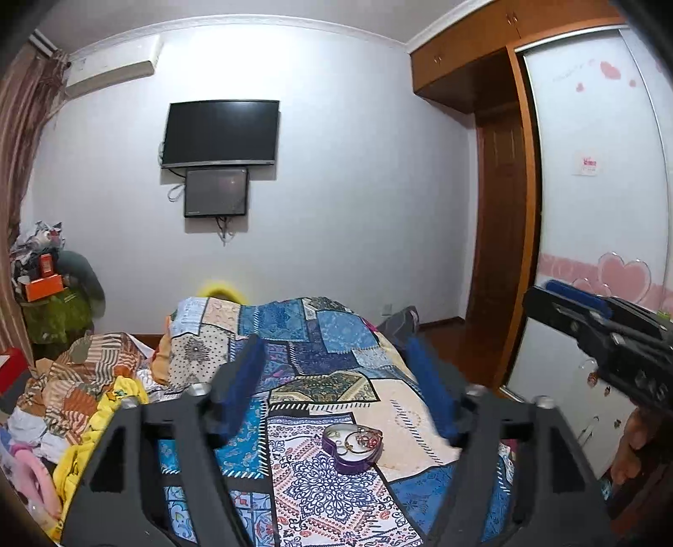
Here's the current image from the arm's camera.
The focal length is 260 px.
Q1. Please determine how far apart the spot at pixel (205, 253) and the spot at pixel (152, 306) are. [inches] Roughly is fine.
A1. 21 in.

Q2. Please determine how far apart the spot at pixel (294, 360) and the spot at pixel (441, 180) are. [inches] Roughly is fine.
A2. 72 in.

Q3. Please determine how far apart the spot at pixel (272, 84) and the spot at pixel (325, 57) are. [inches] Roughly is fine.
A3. 19 in.

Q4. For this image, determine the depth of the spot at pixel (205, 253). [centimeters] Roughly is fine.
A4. 146 cm.

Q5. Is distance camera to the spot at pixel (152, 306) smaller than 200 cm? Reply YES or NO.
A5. YES.

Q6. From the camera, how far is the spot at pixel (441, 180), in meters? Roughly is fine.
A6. 1.92 m.

